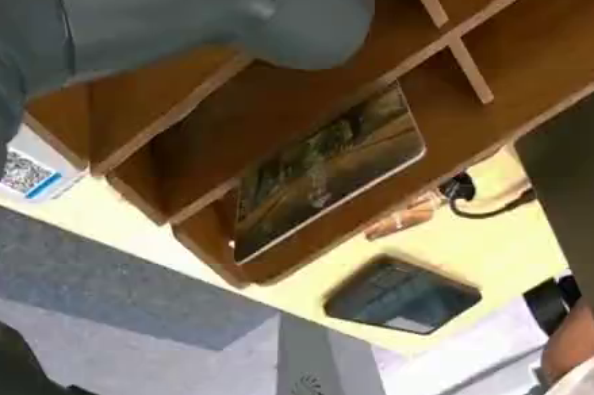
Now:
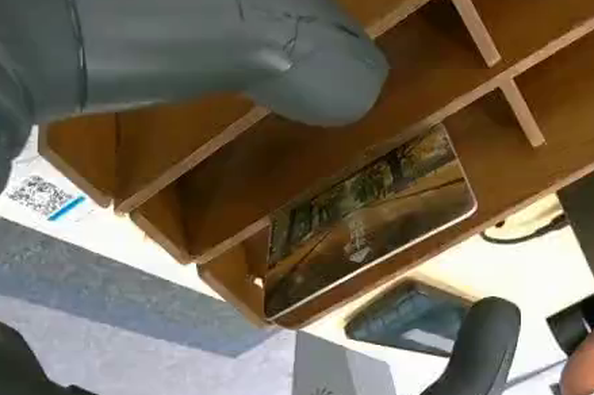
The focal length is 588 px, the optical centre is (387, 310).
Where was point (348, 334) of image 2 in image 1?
[326, 313]
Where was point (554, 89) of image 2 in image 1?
[499, 52]
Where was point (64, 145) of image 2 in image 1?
[40, 109]
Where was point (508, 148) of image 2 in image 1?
[459, 106]
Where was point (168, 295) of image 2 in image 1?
[148, 288]
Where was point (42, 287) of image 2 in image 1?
[21, 284]
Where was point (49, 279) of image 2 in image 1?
[27, 275]
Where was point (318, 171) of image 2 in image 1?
[283, 130]
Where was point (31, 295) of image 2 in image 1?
[10, 292]
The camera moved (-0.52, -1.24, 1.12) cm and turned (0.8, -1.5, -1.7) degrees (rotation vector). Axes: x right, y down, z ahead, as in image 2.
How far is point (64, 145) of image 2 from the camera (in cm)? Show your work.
Match in image 1: (40, 109)
Lens distortion: small
Without the rotation = (40, 109) rotated by (-0.8, 1.5, 1.7) degrees = (68, 111)
Parallax in y = 111 - 145 = -34 px
Pixels from centre = 111 - 310 = -199 px
Depth = (focal length * move down - pixels from centre * move ahead) / parallax = (588 * (-1.24) - (-199) * 1.12) / (-34) = (-729.12 - (-222.88)) / (-34) = -506.24 / (-34) = 14.9 cm
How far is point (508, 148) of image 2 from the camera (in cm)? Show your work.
Match in image 1: (459, 106)
Lens distortion: small
Without the rotation = (459, 106) rotated by (-0.8, 1.5, 1.7) degrees = (480, 117)
Parallax in y = 117 - 148 = -31 px
Pixels from centre = 117 - 310 = -193 px
Depth = (focal length * move down - pixels from centre * move ahead) / parallax = (588 * (-1.24) - (-193) * 1.12) / (-31) = (-729.12 - (-216.16)) / (-31) = -512.96 / (-31) = 16.5 cm
